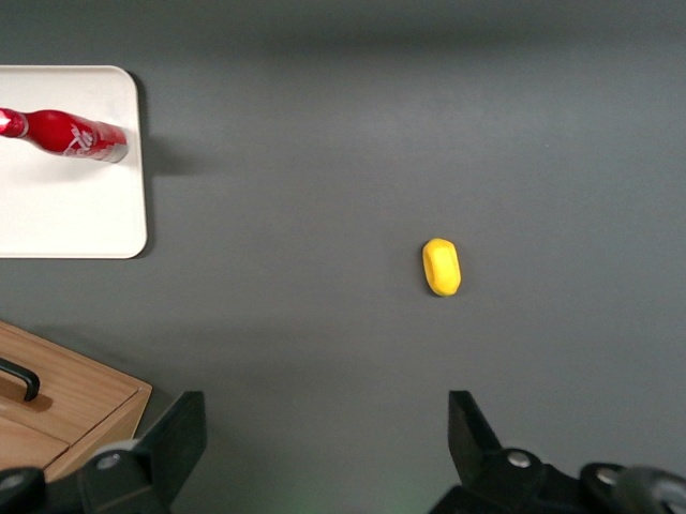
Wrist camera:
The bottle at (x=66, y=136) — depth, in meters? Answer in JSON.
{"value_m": 0.464}
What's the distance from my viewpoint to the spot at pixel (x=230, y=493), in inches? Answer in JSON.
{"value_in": 26.1}
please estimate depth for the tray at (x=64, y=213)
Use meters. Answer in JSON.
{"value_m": 0.596}
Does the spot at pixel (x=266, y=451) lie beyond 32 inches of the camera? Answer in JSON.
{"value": false}
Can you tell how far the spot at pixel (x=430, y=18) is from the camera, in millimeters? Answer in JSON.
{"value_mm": 555}
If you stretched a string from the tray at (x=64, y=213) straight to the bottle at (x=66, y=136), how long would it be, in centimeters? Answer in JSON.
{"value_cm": 17.8}
